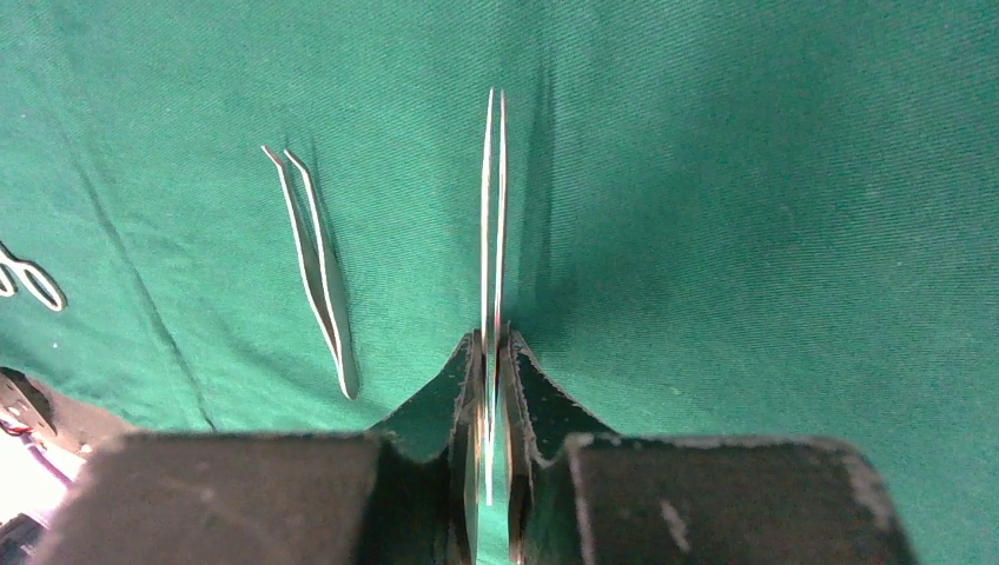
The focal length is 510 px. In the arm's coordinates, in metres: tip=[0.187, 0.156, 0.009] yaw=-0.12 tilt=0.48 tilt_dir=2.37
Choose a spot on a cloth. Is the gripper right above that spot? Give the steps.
Cloth: at (754, 267)
Going straight down, the gripper lands at: (494, 337)
Gap right in the image ~ 0.061 m
Gap up in the image ~ 0.040 m
Image right, in the arm's axes = (cos(yaw), sin(yaw)) = (cos(-0.12), sin(-0.12)) = (0.993, -0.120)
Image up, in the arm's axes = (-sin(yaw), cos(yaw)) = (0.120, 0.993)
Move = gap right * image right + gap up * image up = 0.061 * (0.993, -0.120) + 0.040 * (0.120, 0.993) = (0.065, 0.032) m
Goal = tip + move = (0.187, 0.156) + (0.065, 0.032) = (0.252, 0.188) m
Distance to move = sqrt(0.065**2 + 0.032**2) = 0.072 m
Lined up (within 0.02 m)? 0.072 >= 0.02, so no
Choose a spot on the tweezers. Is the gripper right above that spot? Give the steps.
Tweezers: at (317, 261)
Going straight down, the gripper lands at: (494, 337)
Gap right in the image ~ -0.061 m
Gap up in the image ~ 0.012 m
Image right, in the arm's axes = (cos(yaw), sin(yaw)) = (cos(-0.12), sin(-0.12)) = (0.993, -0.120)
Image up, in the arm's axes = (-sin(yaw), cos(yaw)) = (0.120, 0.993)
Move = gap right * image right + gap up * image up = -0.061 * (0.993, -0.120) + 0.012 * (0.120, 0.993) = (-0.059, 0.019) m
Goal = tip + move = (0.187, 0.156) + (-0.059, 0.019) = (0.128, 0.175) m
Distance to move = sqrt((-0.059)**2 + 0.019**2) = 0.062 m
Lined up (within 0.02 m)? 0.062 >= 0.02, so no
